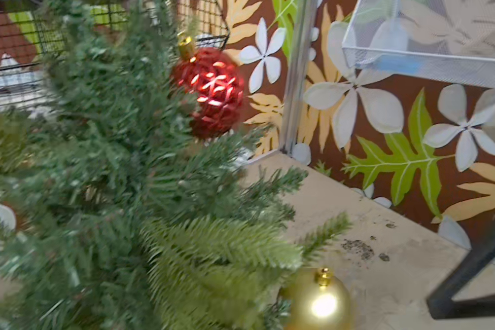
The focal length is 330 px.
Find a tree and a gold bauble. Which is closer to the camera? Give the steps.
Tree: pixel (147, 256), depth: about 20.7 cm
Gold bauble: pixel (318, 324), depth: about 24.1 cm
Depths: 20.7 < 24.1
Closer to the camera: tree
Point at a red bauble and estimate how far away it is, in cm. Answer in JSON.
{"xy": [206, 73], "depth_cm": 20.2}
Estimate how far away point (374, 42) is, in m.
0.658
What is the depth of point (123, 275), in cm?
19.9
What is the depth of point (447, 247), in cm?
60.8
